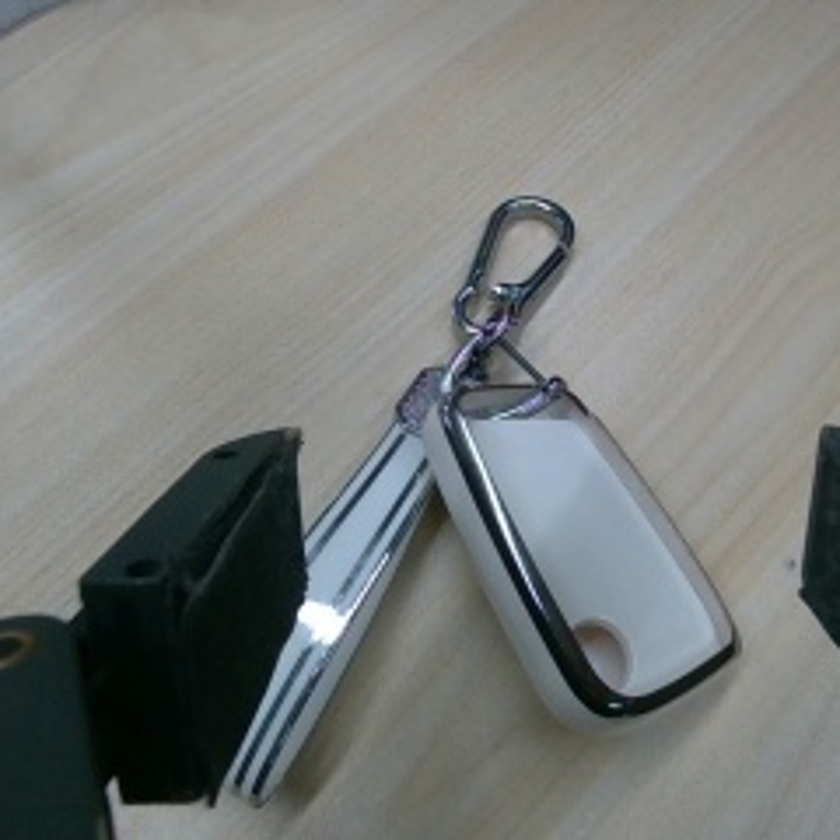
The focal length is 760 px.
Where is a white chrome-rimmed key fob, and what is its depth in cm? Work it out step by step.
Pixel: (614, 614)
Opposite edges: (481, 387), (664, 706)
Apparent size = √((664 - 481)² + (706 - 387)²) = 368 px
Physical size ≈ 6.7 cm
Depth = focal length × physical size / apparent size = 760 × 6.7 / 368 = 13.8 cm
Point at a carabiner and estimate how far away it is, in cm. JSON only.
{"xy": [537, 208], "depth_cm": 19.5}
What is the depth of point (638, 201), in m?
0.199
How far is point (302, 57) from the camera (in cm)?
22.0
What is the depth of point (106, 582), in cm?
6.5
